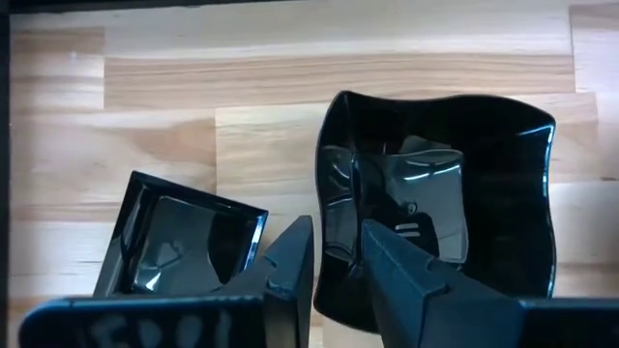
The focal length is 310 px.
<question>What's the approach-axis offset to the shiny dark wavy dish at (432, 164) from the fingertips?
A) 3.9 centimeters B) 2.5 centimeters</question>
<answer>A</answer>
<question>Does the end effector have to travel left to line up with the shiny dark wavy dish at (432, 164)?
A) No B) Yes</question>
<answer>A</answer>
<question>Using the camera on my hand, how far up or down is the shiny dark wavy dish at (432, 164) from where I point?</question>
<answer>1.2 centimeters up</answer>
